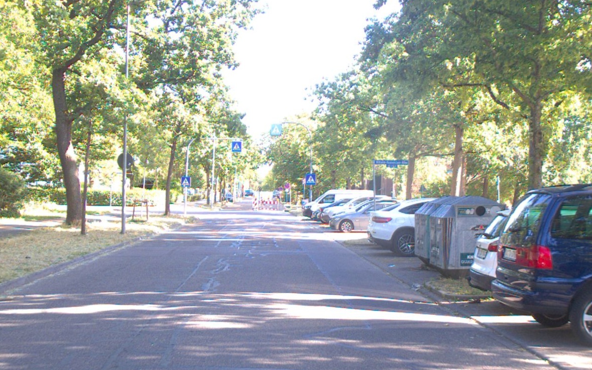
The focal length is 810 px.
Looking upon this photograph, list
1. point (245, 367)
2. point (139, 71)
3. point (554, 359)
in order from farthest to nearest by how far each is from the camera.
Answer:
point (139, 71) → point (554, 359) → point (245, 367)

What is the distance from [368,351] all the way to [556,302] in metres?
2.33

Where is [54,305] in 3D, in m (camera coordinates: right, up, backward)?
(-3.60, -1.71, -12.00)

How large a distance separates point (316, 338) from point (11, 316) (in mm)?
4520

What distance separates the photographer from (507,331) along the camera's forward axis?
9.87 m

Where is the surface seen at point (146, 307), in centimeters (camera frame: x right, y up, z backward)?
(-213, -166, -1148)

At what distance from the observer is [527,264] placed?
9176 millimetres

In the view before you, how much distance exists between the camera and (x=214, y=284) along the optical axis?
14334mm

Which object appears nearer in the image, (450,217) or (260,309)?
(260,309)

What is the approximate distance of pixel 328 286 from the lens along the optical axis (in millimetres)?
14387

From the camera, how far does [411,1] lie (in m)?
14.6

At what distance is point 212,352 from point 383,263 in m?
12.7

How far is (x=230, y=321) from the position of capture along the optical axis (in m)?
10.0

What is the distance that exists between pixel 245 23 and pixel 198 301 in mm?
25908

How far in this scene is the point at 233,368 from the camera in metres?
7.16

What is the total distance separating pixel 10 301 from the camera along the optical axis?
12620 millimetres

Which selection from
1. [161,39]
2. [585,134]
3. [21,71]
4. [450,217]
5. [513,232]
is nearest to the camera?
[513,232]

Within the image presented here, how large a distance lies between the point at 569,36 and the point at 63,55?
81.5 feet

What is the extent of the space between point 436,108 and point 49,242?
2169 centimetres

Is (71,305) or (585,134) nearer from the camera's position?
(71,305)

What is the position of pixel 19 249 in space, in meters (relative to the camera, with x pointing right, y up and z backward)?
(-6.92, -1.54, -20.22)

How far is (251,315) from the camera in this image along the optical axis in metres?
10.6

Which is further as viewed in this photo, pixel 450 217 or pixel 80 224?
pixel 80 224
